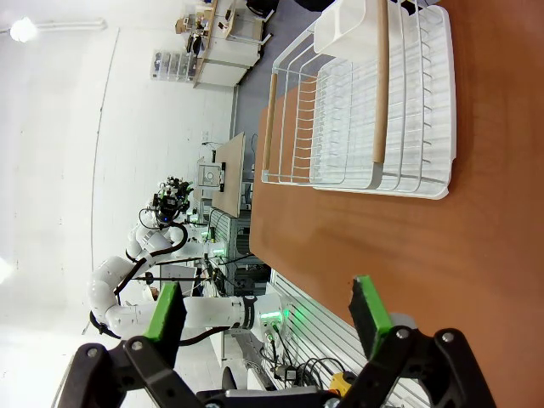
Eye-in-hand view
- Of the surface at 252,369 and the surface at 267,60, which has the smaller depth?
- The surface at 252,369.
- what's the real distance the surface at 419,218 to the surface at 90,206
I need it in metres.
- 5.70 metres.
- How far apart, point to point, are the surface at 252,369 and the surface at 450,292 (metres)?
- 1.19 metres.
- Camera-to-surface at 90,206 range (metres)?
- 4.91 metres.
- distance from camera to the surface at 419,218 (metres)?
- 0.45 metres.
